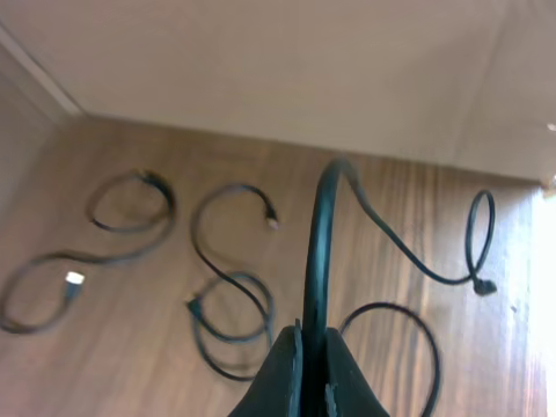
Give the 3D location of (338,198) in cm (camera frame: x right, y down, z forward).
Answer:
(9.0, -1.4, 54.4)

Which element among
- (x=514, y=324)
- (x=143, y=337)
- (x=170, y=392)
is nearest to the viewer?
(x=514, y=324)

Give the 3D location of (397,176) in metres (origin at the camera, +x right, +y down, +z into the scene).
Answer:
(0.178, -0.047, 0.543)

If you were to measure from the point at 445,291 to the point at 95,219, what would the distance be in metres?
0.521

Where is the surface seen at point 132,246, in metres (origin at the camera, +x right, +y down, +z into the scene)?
(-0.211, 0.055, 0.571)

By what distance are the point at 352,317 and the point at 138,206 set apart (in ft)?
1.196

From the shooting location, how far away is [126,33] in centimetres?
48.9

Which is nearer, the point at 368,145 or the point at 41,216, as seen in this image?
the point at 368,145

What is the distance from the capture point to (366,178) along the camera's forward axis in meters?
0.551

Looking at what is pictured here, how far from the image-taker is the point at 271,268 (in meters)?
0.516

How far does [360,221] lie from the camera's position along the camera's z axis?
0.522 meters

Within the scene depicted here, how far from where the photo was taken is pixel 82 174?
65.0 centimetres

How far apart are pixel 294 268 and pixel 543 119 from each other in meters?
0.351

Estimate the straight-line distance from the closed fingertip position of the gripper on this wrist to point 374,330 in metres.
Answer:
0.395

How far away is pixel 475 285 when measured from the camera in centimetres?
45.5

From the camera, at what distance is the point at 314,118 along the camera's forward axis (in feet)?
1.717

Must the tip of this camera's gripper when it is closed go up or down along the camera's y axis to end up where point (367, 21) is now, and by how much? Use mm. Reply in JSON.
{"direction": "up", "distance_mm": 218}

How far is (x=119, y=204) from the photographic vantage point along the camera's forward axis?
610mm

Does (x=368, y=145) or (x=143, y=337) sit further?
(x=368, y=145)

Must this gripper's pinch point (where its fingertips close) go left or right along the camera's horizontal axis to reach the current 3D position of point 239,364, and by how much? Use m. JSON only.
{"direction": "left", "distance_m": 0.055}

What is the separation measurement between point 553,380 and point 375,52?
0.416 meters

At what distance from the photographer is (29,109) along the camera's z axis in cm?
64.7

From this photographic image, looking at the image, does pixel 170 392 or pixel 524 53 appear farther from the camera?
pixel 170 392

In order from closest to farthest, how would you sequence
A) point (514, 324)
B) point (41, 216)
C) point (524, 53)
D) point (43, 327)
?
point (524, 53) → point (514, 324) → point (43, 327) → point (41, 216)

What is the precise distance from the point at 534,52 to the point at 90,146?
66.1 centimetres

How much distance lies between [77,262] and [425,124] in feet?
1.731

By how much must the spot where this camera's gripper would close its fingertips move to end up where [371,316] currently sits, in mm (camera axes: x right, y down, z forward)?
(109, 101, 368)
